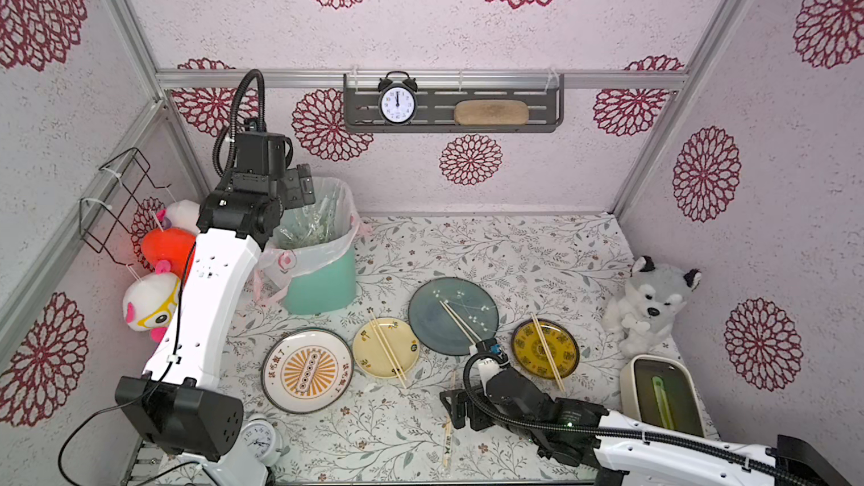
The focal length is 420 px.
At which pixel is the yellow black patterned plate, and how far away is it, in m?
(528, 350), 0.963 m
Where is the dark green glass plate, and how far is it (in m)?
(432, 325), 0.995 m
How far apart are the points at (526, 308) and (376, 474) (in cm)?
51.6
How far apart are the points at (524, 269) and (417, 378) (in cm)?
42.0
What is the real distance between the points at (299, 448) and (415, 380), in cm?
26.9
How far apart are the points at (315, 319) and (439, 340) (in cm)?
30.3
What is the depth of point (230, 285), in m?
0.48
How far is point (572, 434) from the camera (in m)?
0.58
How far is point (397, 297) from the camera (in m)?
1.06
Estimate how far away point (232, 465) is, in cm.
56.1
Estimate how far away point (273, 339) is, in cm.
98.9
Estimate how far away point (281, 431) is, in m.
0.85
